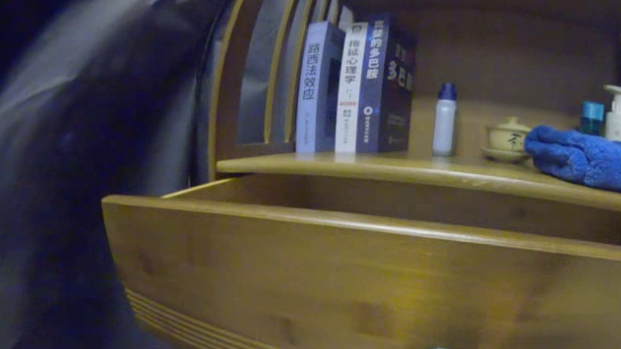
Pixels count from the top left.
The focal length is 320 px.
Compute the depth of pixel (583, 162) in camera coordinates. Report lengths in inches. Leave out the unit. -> 8
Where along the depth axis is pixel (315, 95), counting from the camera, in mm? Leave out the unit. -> 500
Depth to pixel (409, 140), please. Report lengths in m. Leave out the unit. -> 0.62
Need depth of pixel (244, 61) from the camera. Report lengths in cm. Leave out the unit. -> 39
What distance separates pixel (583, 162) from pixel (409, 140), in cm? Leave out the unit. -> 41
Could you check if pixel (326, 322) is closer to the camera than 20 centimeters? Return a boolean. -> True
